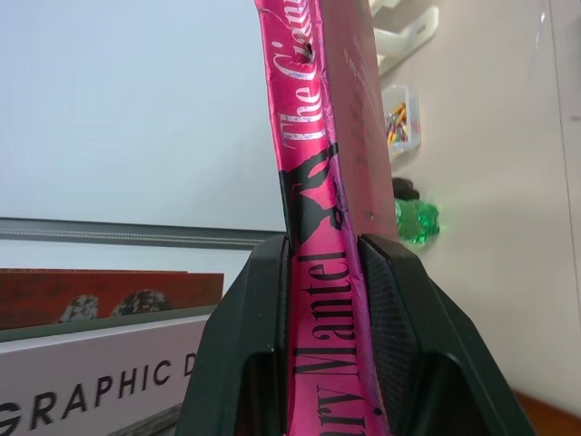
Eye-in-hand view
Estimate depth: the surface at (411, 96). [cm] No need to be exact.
Around 53 cm
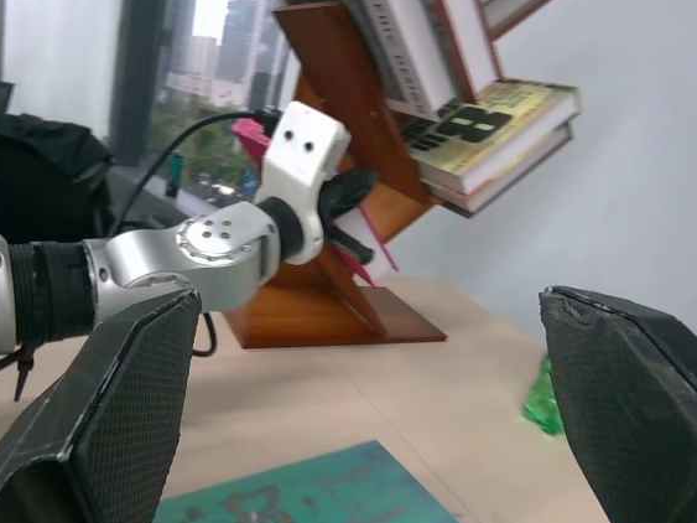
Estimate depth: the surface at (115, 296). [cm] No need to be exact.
Around 28 cm
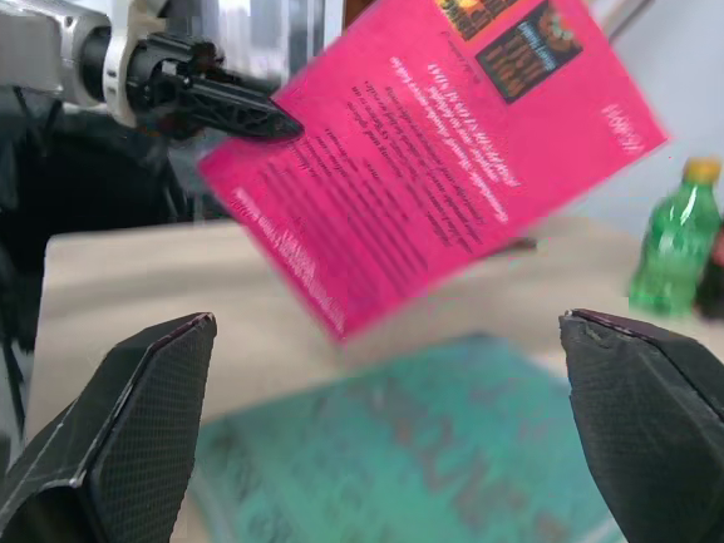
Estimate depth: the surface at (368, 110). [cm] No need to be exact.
Around 29 cm
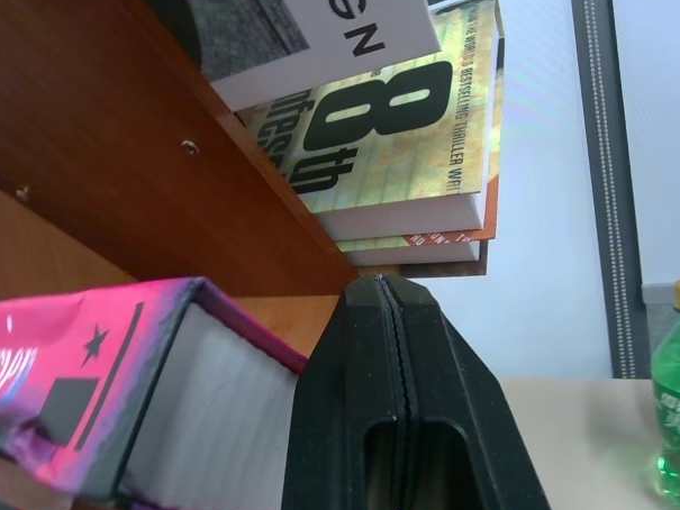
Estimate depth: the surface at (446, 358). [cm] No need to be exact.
Around 7 cm
